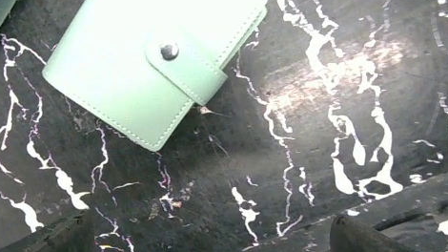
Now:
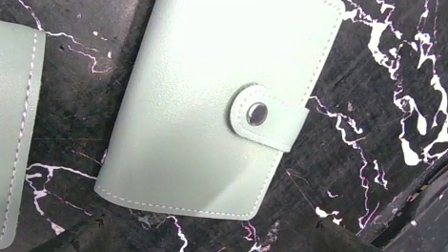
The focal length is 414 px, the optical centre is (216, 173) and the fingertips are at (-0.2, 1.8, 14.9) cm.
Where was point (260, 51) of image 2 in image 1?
[184, 4]
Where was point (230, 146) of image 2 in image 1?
[141, 68]
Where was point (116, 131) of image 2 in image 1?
[66, 31]
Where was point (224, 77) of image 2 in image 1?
[148, 15]
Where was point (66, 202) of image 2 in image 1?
[25, 78]
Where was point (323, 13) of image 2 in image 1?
out of view
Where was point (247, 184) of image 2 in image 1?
[155, 114]
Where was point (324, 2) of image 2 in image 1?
out of view
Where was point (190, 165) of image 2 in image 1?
[108, 73]
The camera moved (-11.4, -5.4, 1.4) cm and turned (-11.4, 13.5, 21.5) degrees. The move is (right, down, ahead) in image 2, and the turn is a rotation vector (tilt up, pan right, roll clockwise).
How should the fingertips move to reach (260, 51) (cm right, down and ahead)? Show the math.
Same point in image 1: (184, 4)
Lens distortion: small
Corrected for the turn = (184, 4) rotated by (11.4, -13.5, -21.5) degrees = (-15, -68)
Shift in x = -15 - 260 = -275 px
Pixels from centre = -15 - 216 = -231 px
Depth = (focal length * move right - pixels from centre * move ahead) / shift = (414 * (-11.4) - (-231) * 1.4) / (-275) = (-4719.6 - (-323.4)) / (-275) = -4396.2 / (-275) = 16.0 cm
Right of the camera = (x - centre x) * depth / focal length = (260 - 216) * 16.0 / 414 = 1.7 cm
Down from the camera = (y - centre y) * depth / focal length = (51 - 173) * 16.0 / 414 = -4.7 cm
From the fingertips = (right, down, depth) - fingertips = (1.7, -4.7, 16.0) - (-0.2, 1.8, 14.9) = (1.9, -6.5, 1.1) cm
Between the fingers? no
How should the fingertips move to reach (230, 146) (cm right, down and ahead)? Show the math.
Same point in image 1: (141, 68)
Lens distortion: small
Corrected for the turn = (141, 68) rotated by (11.4, -13.5, -21.5) degrees = (-31, 24)
Shift in x = -31 - 230 = -261 px
Pixels from centre = -31 - 216 = -247 px
Depth = (focal length * move right - pixels from centre * move ahead) / shift = (414 * (-11.4) - (-247) * 1.4) / (-261) = (-4719.6 - (-345.8)) / (-261) = -4373.8 / (-261) = 16.8 cm
Right of the camera = (x - centre x) * depth / focal length = (230 - 216) * 16.8 / 414 = 0.6 cm
Down from the camera = (y - centre y) * depth / focal length = (146 - 173) * 16.8 / 414 = -1.1 cm
From the fingertips = (right, down, depth) - fingertips = (0.6, -1.1, 16.8) - (-0.2, 1.8, 14.9) = (0.8, -2.9, 1.9) cm
Between the fingers? no
